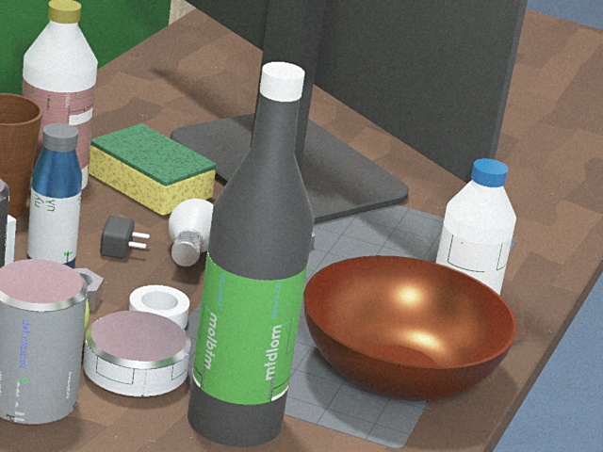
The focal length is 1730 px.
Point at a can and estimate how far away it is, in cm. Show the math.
Location: (137, 354)
Opposite edges: (85, 347), (189, 360)
Span in pixels = sqrt((189 - 85)^2 + (360 - 347)^2) = 105 px
Real span: about 8.3 cm
Distance = focal length * real span / span in pixels = 1730 * 8.3 / 105 = 136.8 cm
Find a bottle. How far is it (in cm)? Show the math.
Location: (56, 197)
Opposite edges: (31, 193), (80, 196)
Span in pixels = sqrt((80 - 31)^2 + (196 - 193)^2) = 49 px
Real span: about 4.2 cm
Distance = focal length * real span / span in pixels = 1730 * 4.2 / 49 = 148.3 cm
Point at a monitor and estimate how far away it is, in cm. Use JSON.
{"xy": [382, 75], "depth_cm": 162.5}
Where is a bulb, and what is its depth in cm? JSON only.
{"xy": [189, 231], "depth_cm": 155.9}
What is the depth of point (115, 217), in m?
1.59
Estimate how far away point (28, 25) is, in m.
2.16
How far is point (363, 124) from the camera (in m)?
1.91
